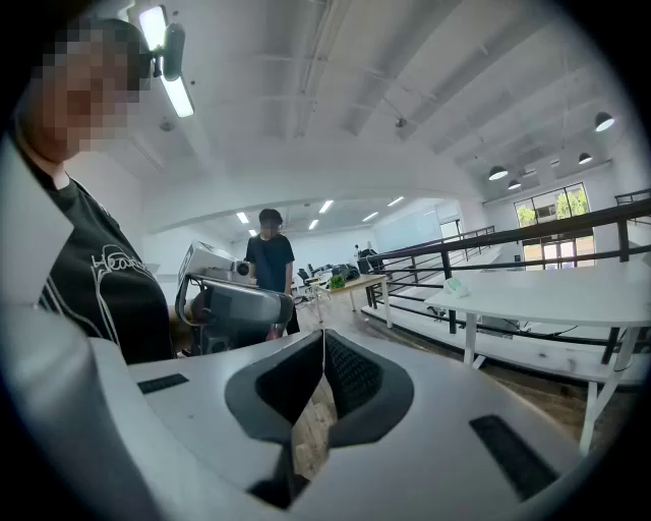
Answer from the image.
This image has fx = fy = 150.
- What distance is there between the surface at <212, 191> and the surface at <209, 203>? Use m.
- 0.19m
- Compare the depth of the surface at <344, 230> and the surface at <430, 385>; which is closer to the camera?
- The surface at <430, 385>
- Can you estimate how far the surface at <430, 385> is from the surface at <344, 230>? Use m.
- 6.23m
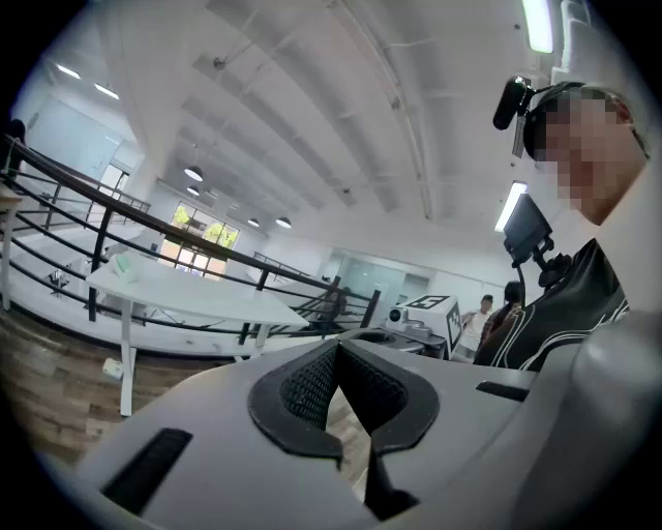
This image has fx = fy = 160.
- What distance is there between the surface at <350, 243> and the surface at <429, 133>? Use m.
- 3.54m
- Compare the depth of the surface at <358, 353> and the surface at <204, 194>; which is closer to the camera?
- The surface at <358, 353>
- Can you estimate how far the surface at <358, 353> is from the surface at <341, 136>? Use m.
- 3.45m
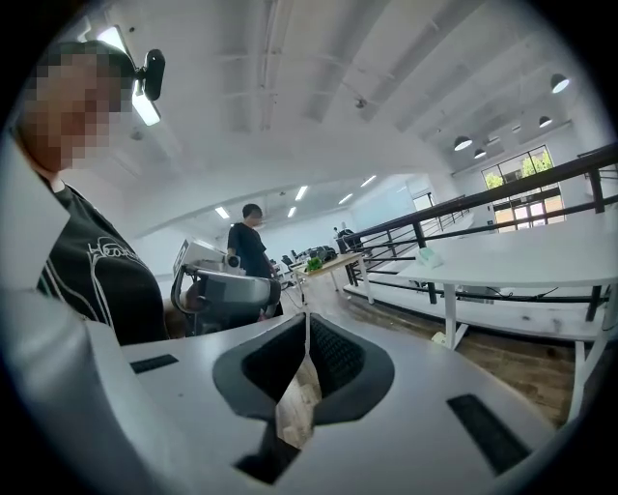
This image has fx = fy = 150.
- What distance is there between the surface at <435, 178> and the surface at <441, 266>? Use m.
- 6.08m
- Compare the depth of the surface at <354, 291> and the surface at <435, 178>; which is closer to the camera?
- The surface at <354, 291>
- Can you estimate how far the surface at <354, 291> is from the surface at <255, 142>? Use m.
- 3.25m
